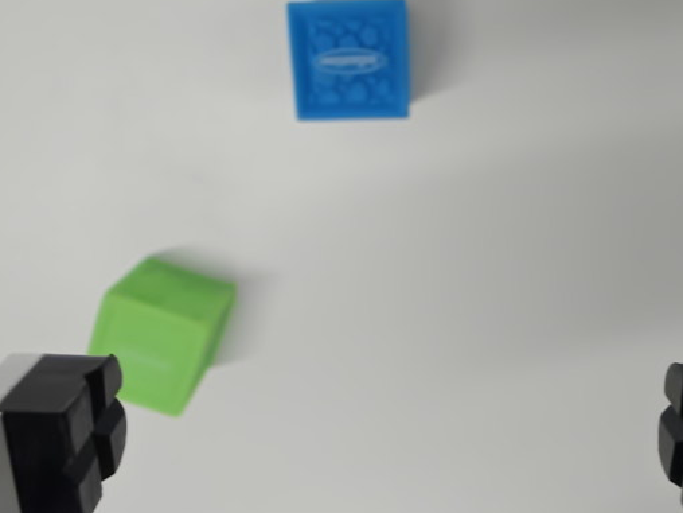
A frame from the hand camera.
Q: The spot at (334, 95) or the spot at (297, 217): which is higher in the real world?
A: The spot at (334, 95)
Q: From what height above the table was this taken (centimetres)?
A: 36.9 cm
